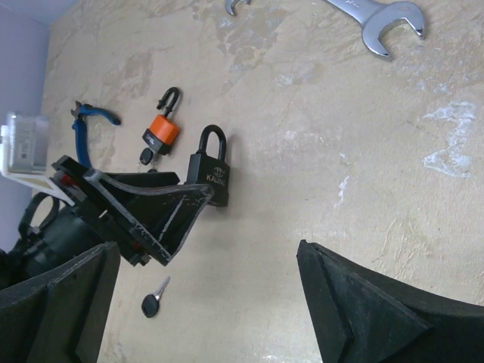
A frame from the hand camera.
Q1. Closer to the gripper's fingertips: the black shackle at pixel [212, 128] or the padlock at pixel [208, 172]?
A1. padlock

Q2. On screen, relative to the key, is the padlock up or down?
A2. up

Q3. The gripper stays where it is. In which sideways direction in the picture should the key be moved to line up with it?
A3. right

